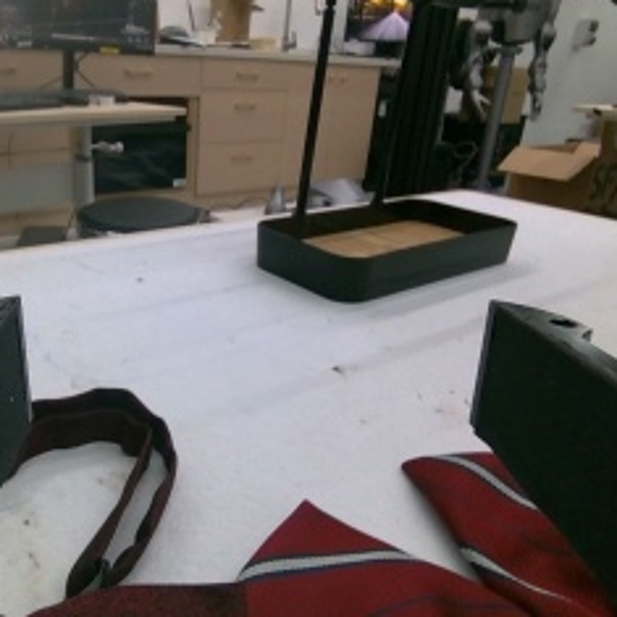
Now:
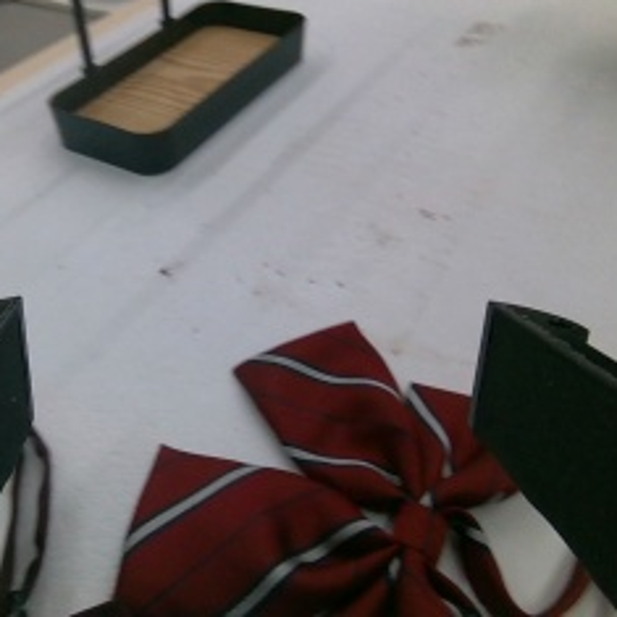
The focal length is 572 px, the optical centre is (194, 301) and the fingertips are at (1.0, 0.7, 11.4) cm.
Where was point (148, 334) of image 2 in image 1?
[308, 410]
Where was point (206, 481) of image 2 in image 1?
[348, 550]
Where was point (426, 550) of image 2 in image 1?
out of view
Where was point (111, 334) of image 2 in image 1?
[269, 400]
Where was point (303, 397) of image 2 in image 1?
[494, 508]
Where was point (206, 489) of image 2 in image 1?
[346, 556]
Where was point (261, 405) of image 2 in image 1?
[436, 502]
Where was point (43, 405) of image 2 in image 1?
[183, 434]
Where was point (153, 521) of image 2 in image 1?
[277, 562]
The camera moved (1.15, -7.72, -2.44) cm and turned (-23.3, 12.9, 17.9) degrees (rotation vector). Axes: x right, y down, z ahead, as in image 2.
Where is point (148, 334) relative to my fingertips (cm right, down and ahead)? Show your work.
Match in image 1: (308, 410)
Lens distortion: small
Corrected for the turn = (308, 410) rotated by (23.3, -12.9, -17.9) degrees = (170, 157)
Disparity in y = 157 − 334 = -177 px
Pixels from centre = 157 − 301 = -144 px
Depth = (focal length × move down − pixels from centre × move ahead) / disparity = (572 × (-7.72) − (-144) × (-2.44)) / (-177) = (-4415.84 − 351.36) / (-177) = -4767.2 / (-177) = 26.9 cm
Right of the camera = (x − centre x) × depth / focal length = (148 − 194) × 26.9 / 572 = -2.2 cm
Down from the camera = (y − centre y) × depth / focal length = (334 − 301) × 26.9 / 572 = 1.6 cm
From the fingertips = (right, down, depth) − fingertips = (-2.2, 1.6, 26.9) − (1.0, 0.7, 11.4) = (-3.2, 0.9, 15.5) cm
Would closing now pinch that exact spot? no
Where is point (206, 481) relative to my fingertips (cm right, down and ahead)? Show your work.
Match in image 1: (348, 550)
Lens distortion: small
Corrected for the turn = (348, 550) rotated by (23.3, -12.9, -17.9) degrees = (237, 268)
Disparity in y = 268 − 481 = -213 px
Pixels from centre = 268 − 301 = -33 px
Depth = (focal length × move down − pixels from centre × move ahead) / disparity = (572 × (-7.72) − (-33) × (-2.44)) / (-213) = (-4415.84 − 80.52) / (-213) = -4496.36 / (-213) = 21.1 cm
Right of the camera = (x − centre x) × depth / focal length = (206 − 194) × 21.1 / 572 = 0.4 cm
Down from the camera = (y − centre y) × depth / focal length = (481 − 301) × 21.1 / 572 = 6.6 cm
From the fingertips = (right, down, depth) − fingertips = (0.4, 6.6, 21.1) − (1.0, 0.7, 11.4) = (-0.6, 5.9, 9.7) cm
Would closing now pinch that exact spot? no
